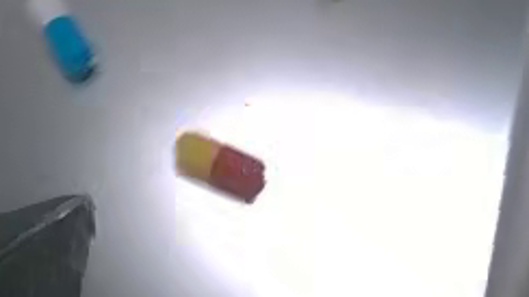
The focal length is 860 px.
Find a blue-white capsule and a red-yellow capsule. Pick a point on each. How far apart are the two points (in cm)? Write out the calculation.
Blue-white capsule: pixel (66, 42), depth ≈ 18.1 cm
Red-yellow capsule: pixel (207, 161), depth ≈ 17.4 cm
Difference across the image ≈ 4.0 cm
Depth difference = 18.1 - 17.4 = 0.7 cm
Total distance = √(difference across the image² + depth difference²) = √(4.0² + 0.7²) = 4.1 cm
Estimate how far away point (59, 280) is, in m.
0.090
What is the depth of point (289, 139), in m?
0.178
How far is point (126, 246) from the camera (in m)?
0.167
